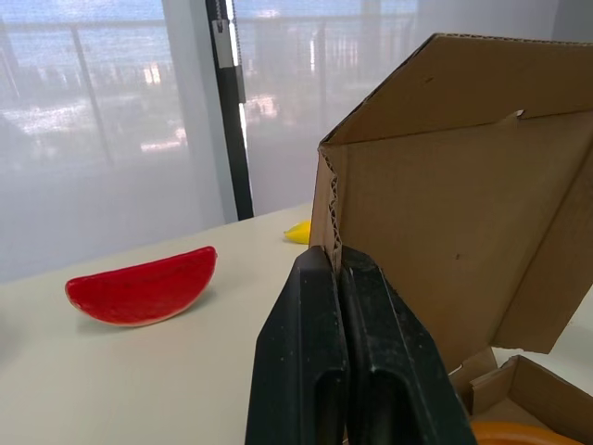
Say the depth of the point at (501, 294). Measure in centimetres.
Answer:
Approx. 24.1 cm
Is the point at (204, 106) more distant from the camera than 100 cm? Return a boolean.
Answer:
False
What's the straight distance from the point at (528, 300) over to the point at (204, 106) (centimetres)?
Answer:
Approx. 60.3 cm
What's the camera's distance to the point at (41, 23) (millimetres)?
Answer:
Approx. 527 mm
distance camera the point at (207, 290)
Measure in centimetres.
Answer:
Approx. 41.7 cm
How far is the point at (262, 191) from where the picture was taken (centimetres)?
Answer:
Approx. 77.2 cm
